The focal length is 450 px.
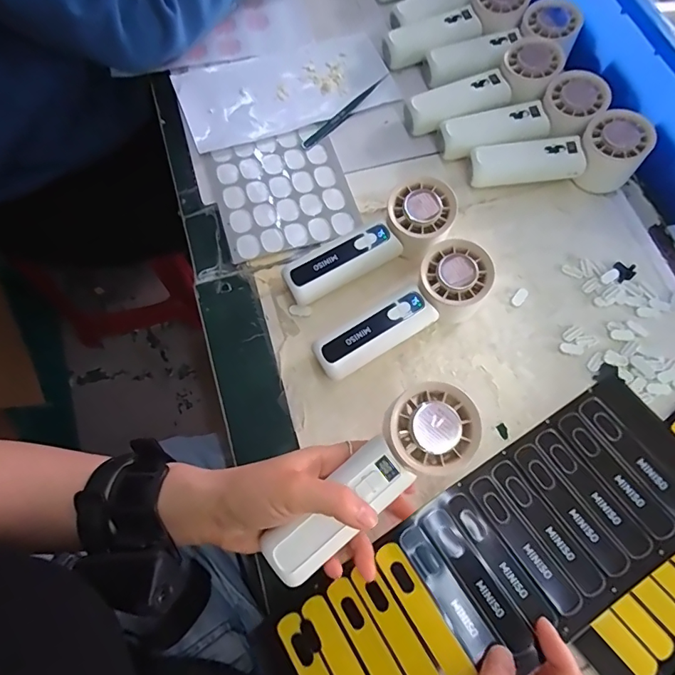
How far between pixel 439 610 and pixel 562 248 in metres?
0.337

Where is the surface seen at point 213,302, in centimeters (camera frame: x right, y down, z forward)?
(-11.0, -3.1, 40.5)

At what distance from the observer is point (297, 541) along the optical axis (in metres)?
0.272

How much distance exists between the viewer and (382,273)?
1.338 ft

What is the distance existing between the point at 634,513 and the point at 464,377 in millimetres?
148

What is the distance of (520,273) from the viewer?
427 millimetres

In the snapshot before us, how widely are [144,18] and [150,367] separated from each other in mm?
858

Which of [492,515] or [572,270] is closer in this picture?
[492,515]

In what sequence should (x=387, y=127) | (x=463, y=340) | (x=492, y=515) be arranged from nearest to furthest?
(x=492, y=515)
(x=463, y=340)
(x=387, y=127)

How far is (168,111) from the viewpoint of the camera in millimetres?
492

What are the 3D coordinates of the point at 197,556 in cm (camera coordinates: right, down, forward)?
(-13.5, 21.1, 43.6)

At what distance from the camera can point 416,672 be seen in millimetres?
274

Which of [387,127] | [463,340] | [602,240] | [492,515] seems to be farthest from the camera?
[387,127]

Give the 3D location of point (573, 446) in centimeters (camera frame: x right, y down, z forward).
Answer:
(16.5, 7.6, 31.7)

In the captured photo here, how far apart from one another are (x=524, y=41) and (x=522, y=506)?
1.546 feet

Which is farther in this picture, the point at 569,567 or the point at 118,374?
the point at 118,374

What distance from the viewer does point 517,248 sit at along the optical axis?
1.436 feet

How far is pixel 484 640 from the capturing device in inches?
10.75

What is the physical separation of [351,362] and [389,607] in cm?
17.0

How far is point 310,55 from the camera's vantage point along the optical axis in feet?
1.753

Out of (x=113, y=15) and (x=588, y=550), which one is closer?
(x=588, y=550)

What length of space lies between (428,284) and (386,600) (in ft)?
0.741

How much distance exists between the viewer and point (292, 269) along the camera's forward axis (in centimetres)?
38.5
